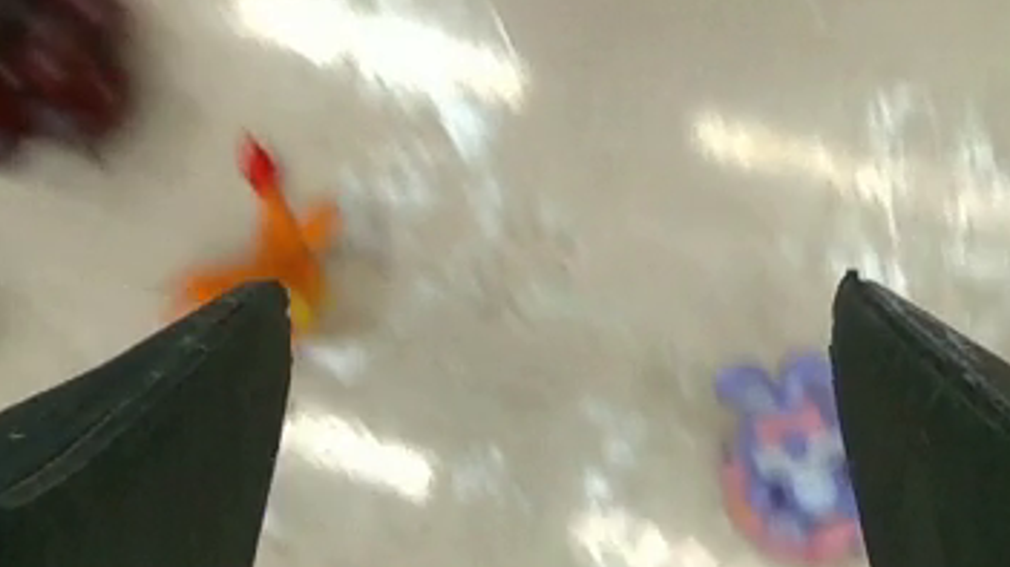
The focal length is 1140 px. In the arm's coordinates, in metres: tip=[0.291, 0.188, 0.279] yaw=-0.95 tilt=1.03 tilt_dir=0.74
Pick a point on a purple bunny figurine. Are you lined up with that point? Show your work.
Purple bunny figurine: at (789, 496)
Where the gripper would land, going straight down: (707, 318)
Error right in the picture ≈ 0.028 m
Error up in the picture ≈ -0.059 m
Picture right, in the arm's axes = (cos(yaw), sin(yaw)) = (cos(-0.95), sin(-0.95)) = (0.582, -0.813)
Picture up, in the arm's axes = (-sin(yaw), cos(yaw)) = (0.813, 0.582)
Move = error right × picture right + error up × picture up = 0.028 × (0.582, -0.813) + (-0.059) × (0.813, 0.582) = (-0.032, -0.057) m
New position = tip + move = (0.291, 0.188) + (-0.032, -0.057) = (0.259, 0.131) m
Distance to move = √((-0.032)² + (-0.057)²) = 0.065 m
Lined up (within 0.02 m)? 0.065 ≥ 0.02, so no
